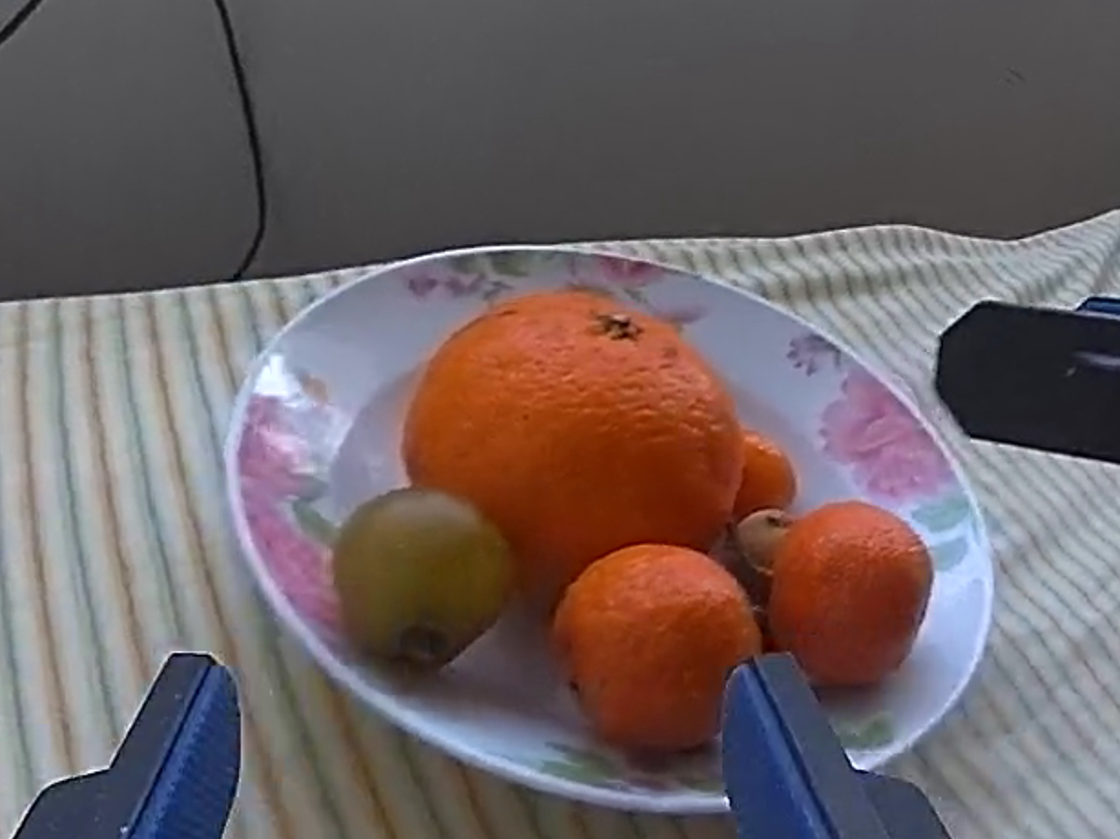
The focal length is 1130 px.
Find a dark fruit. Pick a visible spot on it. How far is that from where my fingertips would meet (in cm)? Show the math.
Where the fingertips would meet: pixel (481, 683), depth ≈ 13.1 cm
Dark fruit: pixel (416, 564), depth ≈ 19.9 cm
Forward = object depth − fingertip depth = 19.9 − 13.1 = 6.8 cm
Right of the fingertips ≈ -1.2 cm
Down from the fingertips ≈ -0.4 cm
Total distance = √(forward² + right² + down²) = √(6.8² + (-1.2)² + (-0.4)²) = 6.9 cm
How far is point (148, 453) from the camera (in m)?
0.28
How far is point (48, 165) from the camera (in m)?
0.49
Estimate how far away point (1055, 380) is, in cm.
13.2
